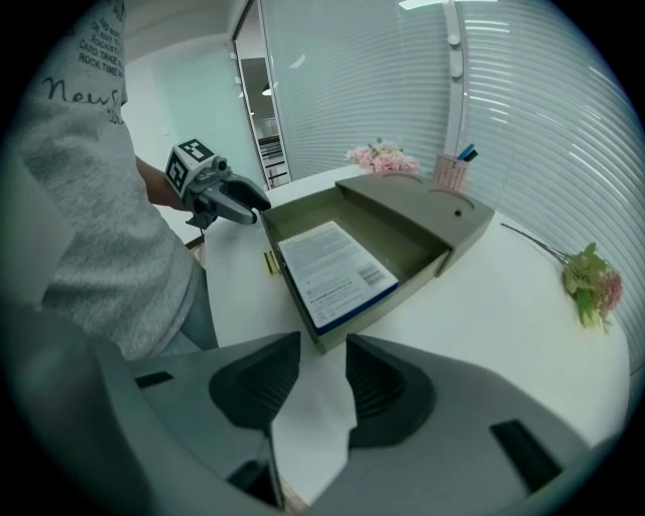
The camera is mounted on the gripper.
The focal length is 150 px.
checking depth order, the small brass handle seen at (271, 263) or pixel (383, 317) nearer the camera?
Pixel (383, 317).

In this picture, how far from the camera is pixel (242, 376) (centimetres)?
4.7 cm.

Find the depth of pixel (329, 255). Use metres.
0.171 m.

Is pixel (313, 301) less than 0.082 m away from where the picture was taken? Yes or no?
No.

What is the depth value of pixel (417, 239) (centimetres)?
18.1 cm.

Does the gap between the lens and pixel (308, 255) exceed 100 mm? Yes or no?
Yes.

